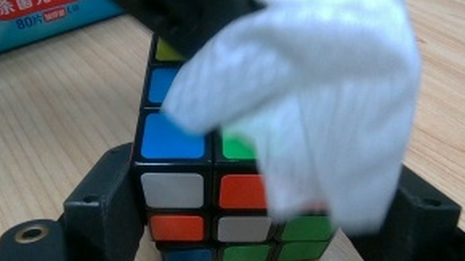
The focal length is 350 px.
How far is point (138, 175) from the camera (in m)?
0.071
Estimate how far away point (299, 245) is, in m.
0.096
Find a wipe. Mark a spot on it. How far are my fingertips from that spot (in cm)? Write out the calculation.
Where the fingertips would meet: at (235, 173), depth ≈ 11.2 cm
Wipe: at (316, 82), depth ≈ 6.5 cm
Forward = object depth - fingertip depth = 6.5 - 11.2 = -4.7 cm
Right of the fingertips ≈ 1.2 cm
Down from the fingertips ≈ -2.0 cm
Straight-line distance = √(forward² + right² + down²) = √((-4.7)² + 1.2² + (-2.0)²) = 5.2 cm
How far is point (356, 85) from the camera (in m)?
0.061
